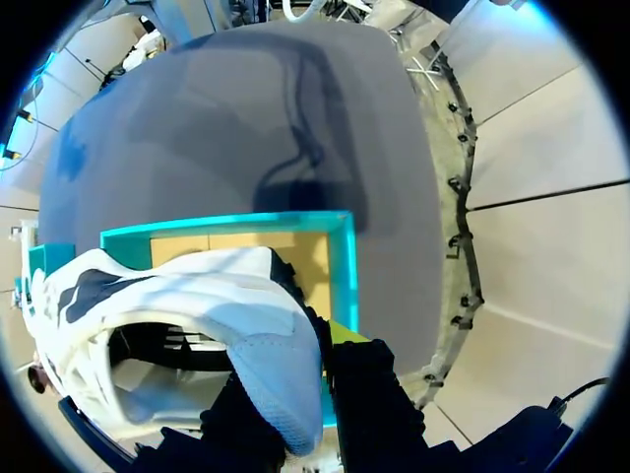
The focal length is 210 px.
**Question:** closest to cam between the spot at <341, 239> and the spot at <172, 157>? Answer in JSON.
**Answer:** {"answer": "spot at <341, 239>"}

**Question:** Nearer to camera: the spot at <396, 176>, or the spot at <484, 225>? Answer in JSON.
**Answer:** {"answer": "spot at <396, 176>"}

**Question:** Work out how far the spot at <368, 267> is from the spot at <341, 239>. (Unit: centimetres) A rough figure will do. Answer in JSON.
**Answer:** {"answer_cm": 14}

**Question:** Check whether the distance from the camera to the spot at <184, 249> is below 20 centimeters. Answer in JSON.
**Answer:** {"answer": false}

**Question:** Is the spot at <447, 144> at less than 50 centimeters from the camera? Answer in JSON.
**Answer:** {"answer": false}

**Question:** How distant is the spot at <396, 176> from the spot at <172, 157>? (Unit: centimetres) A rough figure will do. Answer in JSON.
**Answer:** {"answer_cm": 46}

**Question:** From this vantage point, how far off is the spot at <368, 267>? (Unit: centimetres) A rough figure will do. Answer in JSON.
**Answer:** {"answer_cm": 36}

